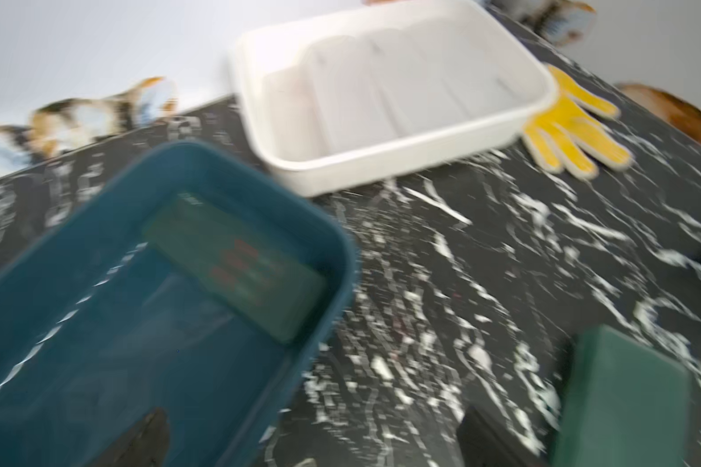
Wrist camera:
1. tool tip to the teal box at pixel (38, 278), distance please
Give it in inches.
12.2 in
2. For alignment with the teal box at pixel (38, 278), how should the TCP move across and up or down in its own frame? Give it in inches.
left: 10.0 in, down: 2.2 in
